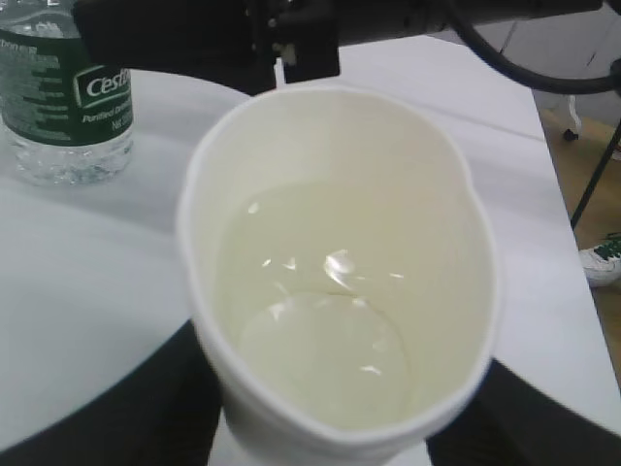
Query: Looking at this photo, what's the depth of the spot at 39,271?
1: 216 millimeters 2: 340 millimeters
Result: 1
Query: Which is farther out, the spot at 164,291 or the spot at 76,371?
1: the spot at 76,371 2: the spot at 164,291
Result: 2
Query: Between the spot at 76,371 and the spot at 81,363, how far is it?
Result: 4 millimeters
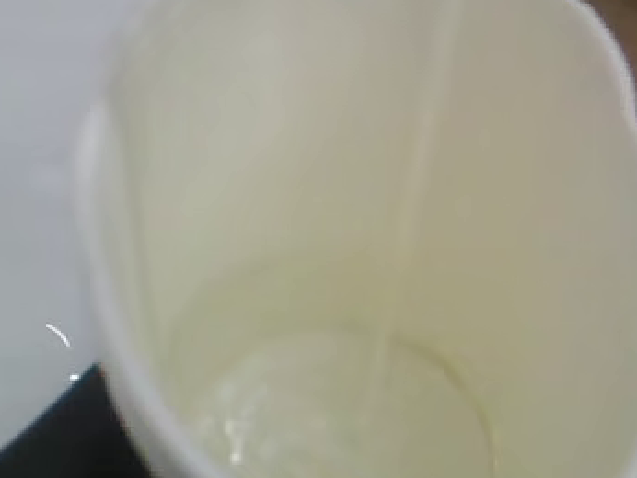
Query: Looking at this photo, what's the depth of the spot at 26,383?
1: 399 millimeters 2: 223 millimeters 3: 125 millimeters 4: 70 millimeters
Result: 2
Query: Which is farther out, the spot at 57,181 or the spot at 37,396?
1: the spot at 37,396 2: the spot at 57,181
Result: 2
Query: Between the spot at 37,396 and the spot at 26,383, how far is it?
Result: 5 millimeters
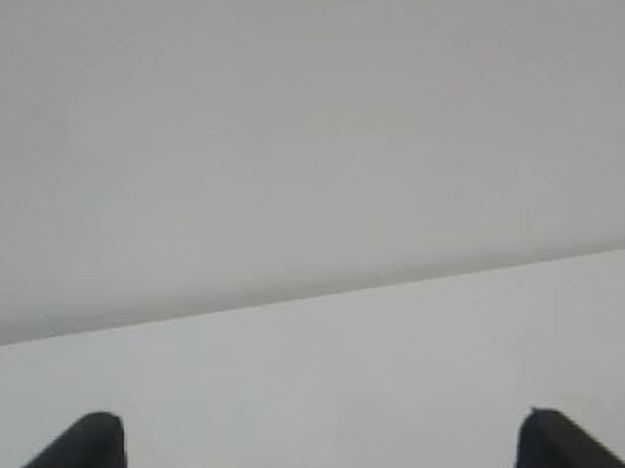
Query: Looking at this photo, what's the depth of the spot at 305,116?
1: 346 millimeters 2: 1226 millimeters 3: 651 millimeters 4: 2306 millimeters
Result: 3
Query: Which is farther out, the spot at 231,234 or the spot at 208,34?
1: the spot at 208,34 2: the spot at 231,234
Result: 2
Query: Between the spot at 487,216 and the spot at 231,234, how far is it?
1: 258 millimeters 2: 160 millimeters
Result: 1
